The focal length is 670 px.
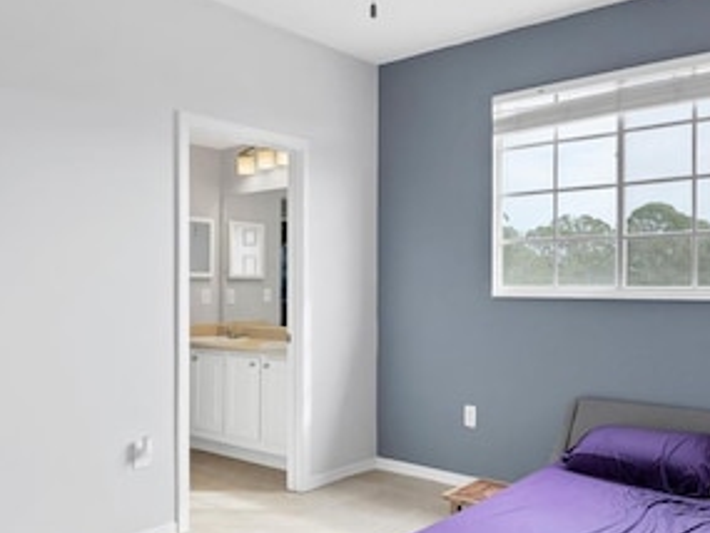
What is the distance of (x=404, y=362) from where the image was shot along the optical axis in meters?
4.51

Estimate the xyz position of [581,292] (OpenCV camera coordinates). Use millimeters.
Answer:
(1271, 152, 3671)

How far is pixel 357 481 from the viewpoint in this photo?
14.2ft

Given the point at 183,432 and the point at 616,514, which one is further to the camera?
the point at 183,432

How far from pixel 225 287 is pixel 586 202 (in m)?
3.47

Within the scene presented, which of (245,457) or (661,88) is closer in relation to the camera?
(661,88)

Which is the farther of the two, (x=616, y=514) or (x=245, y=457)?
(x=245, y=457)

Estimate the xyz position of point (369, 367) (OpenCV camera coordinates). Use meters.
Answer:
(0.12, 0.71, 4.63)

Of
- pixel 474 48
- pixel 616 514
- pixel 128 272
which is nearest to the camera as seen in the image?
pixel 616 514

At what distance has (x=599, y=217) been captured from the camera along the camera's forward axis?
12.1 feet

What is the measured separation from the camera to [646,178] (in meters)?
3.51

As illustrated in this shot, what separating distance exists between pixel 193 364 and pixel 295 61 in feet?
7.98

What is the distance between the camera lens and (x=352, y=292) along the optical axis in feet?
14.8

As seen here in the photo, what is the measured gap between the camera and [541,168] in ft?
13.0

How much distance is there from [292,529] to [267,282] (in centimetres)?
282

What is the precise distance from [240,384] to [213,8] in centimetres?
248

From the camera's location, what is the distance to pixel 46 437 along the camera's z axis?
9.85 ft

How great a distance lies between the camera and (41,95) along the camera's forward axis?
304 centimetres

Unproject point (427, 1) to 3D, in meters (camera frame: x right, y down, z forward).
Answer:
(0.40, -1.40, 3.62)

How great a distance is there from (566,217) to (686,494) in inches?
64.4

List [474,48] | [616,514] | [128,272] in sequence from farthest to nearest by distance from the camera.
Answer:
1. [474,48]
2. [128,272]
3. [616,514]

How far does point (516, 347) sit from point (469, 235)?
2.51 ft

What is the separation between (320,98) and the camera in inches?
170
